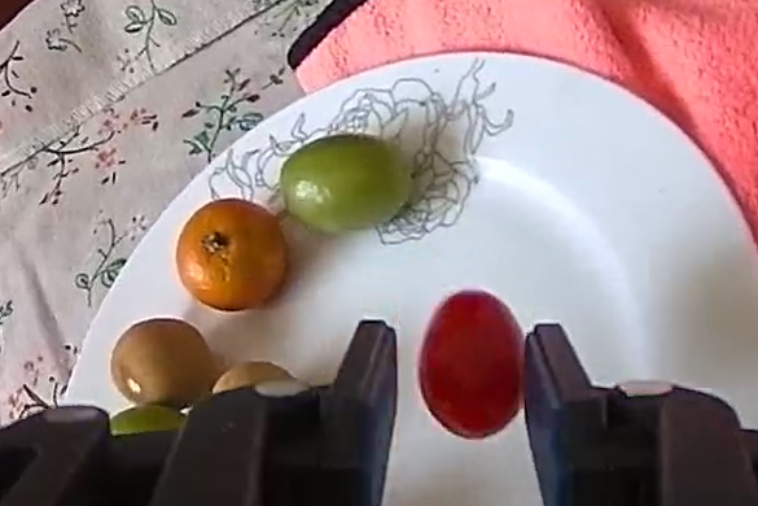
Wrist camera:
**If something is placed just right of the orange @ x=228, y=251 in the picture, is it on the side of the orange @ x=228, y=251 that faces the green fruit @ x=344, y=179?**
Yes

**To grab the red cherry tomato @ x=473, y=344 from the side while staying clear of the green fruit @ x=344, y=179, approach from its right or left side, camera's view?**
Right

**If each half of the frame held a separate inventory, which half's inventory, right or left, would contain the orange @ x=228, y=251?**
Left

